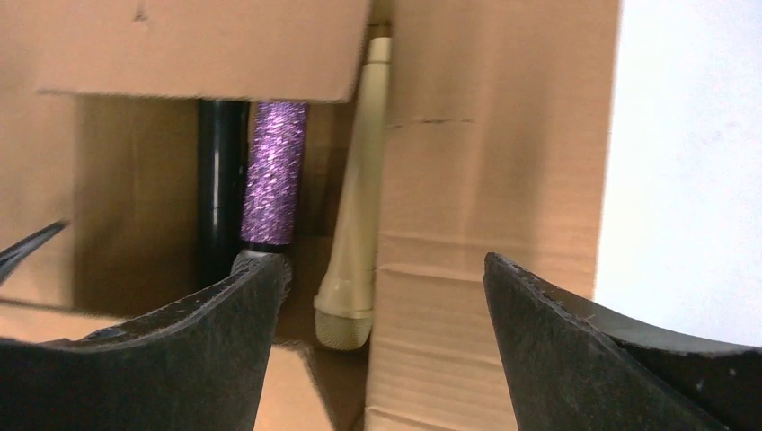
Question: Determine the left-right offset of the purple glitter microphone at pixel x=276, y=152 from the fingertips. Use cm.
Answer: left 8.4 centimetres

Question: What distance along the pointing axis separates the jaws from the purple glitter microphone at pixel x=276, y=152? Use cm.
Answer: 14.8 centimetres

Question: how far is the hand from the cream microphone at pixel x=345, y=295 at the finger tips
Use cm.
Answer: 14.5 centimetres

